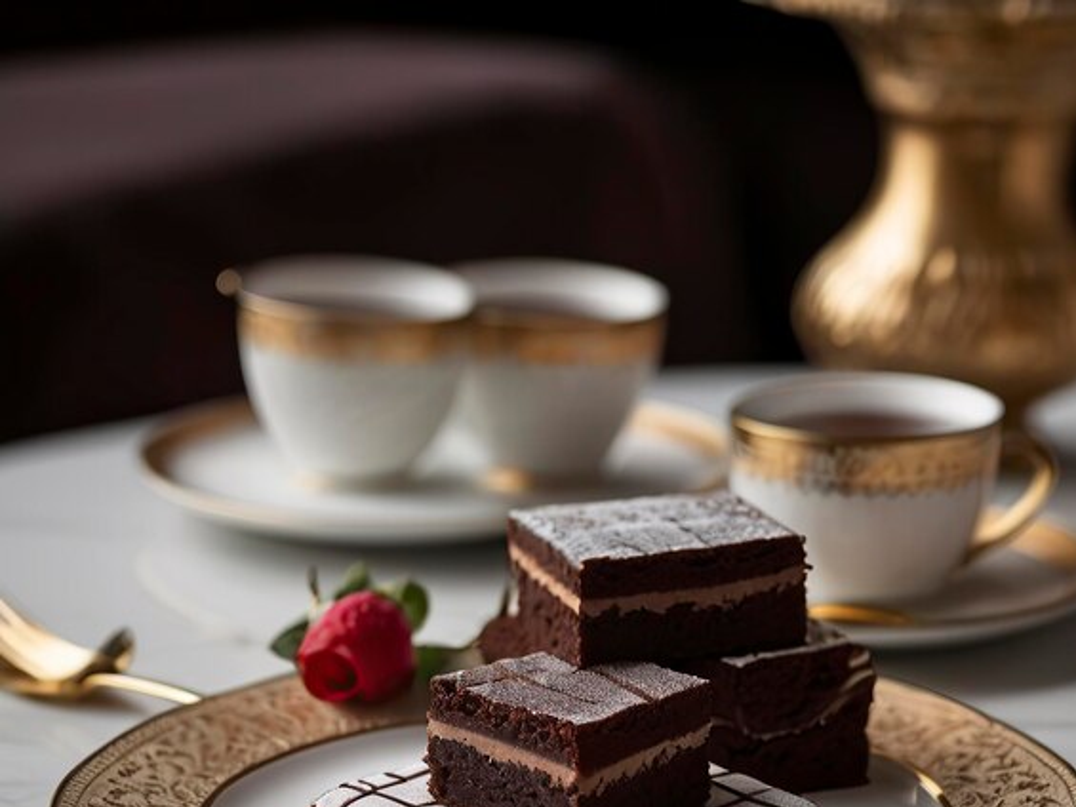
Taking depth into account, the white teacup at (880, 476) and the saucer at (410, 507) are 18.5 centimetres apart.
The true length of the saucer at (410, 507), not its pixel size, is 20.1 centimetres.
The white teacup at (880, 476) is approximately 7.2 centimetres in width.
